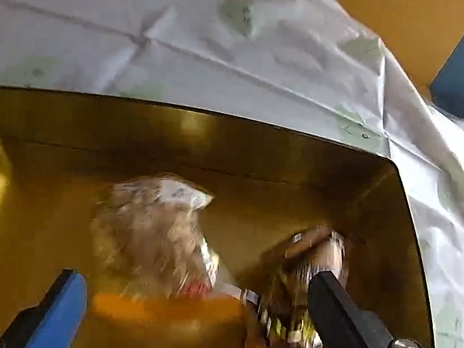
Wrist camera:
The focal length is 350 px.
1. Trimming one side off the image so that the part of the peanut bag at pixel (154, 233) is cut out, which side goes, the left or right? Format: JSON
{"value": "left"}
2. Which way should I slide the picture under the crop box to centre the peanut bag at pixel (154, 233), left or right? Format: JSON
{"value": "right"}
